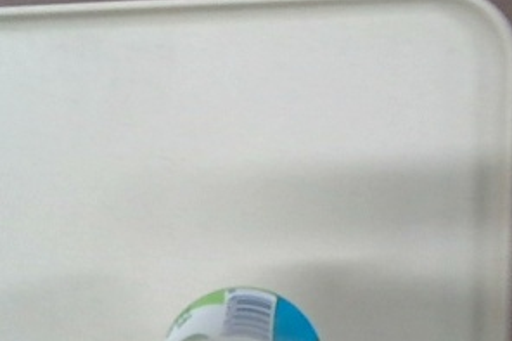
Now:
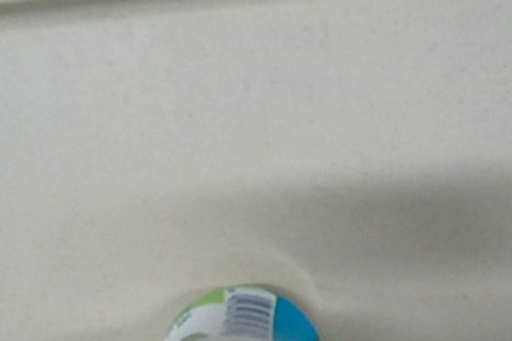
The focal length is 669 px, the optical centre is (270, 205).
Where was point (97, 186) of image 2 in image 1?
[7, 147]
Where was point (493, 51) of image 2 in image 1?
[288, 66]
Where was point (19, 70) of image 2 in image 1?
out of view
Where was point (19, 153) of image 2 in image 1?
out of view
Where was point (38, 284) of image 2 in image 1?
out of view
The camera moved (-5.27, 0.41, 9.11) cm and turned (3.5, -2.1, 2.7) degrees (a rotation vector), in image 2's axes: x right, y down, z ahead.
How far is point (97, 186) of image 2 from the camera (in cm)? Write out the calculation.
Match in image 1: (7, 147)
Lens distortion: small
Without the rotation = (7, 147) rotated by (-3.5, 2.1, -2.7) degrees = (34, 200)
Disparity in x = 34 - 97 = -63 px
Pixels from centre = 34 - 270 = -236 px
Depth = (focal length × move right - pixels from centre × move ahead) / disparity = (669 × (-5.27) - (-236) × 9.11) / (-63) = (-3525.63 - (-2149.96)) / (-63) = -1375.67 / (-63) = 21.8 cm
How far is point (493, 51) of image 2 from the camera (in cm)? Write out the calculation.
Match in image 1: (288, 66)
Lens distortion: small
Without the rotation = (288, 66) rotated by (-3.5, 2.1, -2.7) degrees = (307, 107)
Disparity in x = 307 - 493 = -186 px
Pixels from centre = 307 - 270 = 37 px
Depth = (focal length × move right - pixels from centre × move ahead) / disparity = (669 × (-5.27) - 37 × 9.11) / (-186) = (-3525.63 - 337.07) / (-186) = -3862.7 / (-186) = 20.8 cm
